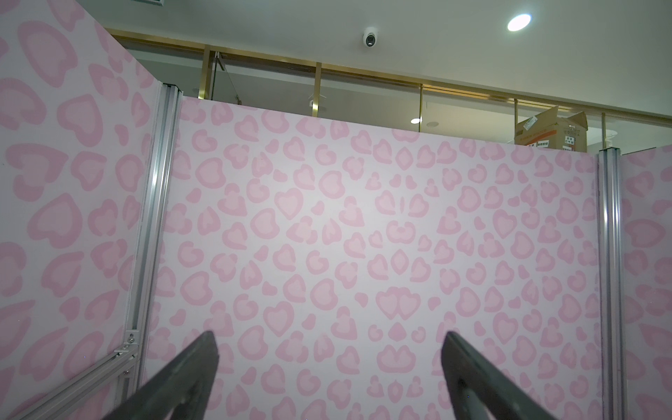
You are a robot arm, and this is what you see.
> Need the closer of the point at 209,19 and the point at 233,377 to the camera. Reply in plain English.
I'd say the point at 233,377.
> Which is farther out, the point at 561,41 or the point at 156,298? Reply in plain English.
Probably the point at 561,41.
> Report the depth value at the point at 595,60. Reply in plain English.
About 1827 mm.
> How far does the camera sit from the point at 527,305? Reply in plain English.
Close to 648 mm.
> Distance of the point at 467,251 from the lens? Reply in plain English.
I'd estimate 647 mm.
